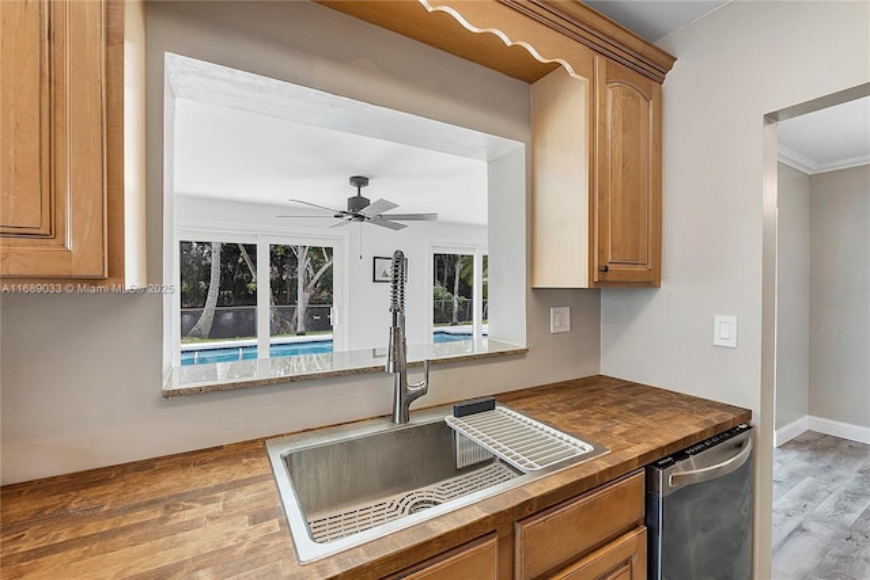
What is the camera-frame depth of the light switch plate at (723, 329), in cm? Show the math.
Opposite edges: (725, 315), (725, 347)
Actual span across the view ~ 12.0 cm
Span in pixels = 347 - 315 = 32 px
Focal length ~ 400 px
Distance from the camera = focal length * actual span / span in pixels = 400 * 12.0 / 32 = 150.0 cm
